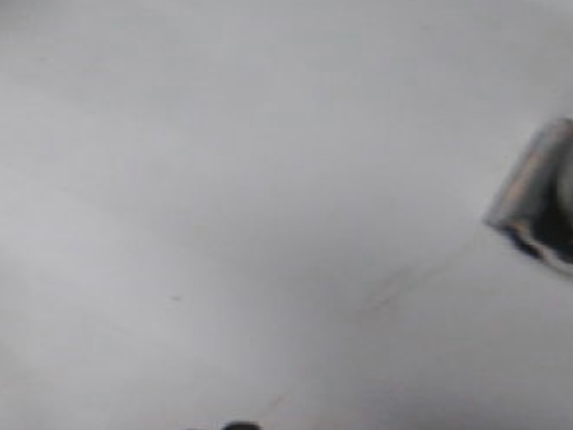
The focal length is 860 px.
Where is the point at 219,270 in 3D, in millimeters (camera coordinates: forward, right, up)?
(257, -20, -17)

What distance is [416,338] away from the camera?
26.1 centimetres

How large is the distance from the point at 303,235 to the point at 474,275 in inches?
2.07

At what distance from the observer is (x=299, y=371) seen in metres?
0.258

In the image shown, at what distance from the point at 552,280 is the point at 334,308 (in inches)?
2.59

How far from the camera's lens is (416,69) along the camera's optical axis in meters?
0.265

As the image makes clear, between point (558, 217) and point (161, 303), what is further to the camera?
point (161, 303)

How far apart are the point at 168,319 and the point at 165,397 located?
0.024 m

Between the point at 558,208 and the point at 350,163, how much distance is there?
0.064 meters

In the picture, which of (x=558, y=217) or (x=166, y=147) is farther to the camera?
(x=166, y=147)

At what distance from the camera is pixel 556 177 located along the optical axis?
225 millimetres

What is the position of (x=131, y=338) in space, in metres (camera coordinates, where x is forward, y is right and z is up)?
(0.254, -0.046, -0.037)

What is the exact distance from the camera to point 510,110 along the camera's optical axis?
0.266 m

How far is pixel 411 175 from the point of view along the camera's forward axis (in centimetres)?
26.3

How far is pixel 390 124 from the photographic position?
0.864 feet

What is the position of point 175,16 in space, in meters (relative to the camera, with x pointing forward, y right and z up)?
(0.260, -0.033, 0.059)

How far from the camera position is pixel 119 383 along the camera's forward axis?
9.95 inches

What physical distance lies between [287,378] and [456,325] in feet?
0.175

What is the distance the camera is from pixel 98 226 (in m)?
0.255

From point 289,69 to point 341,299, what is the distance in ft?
0.233
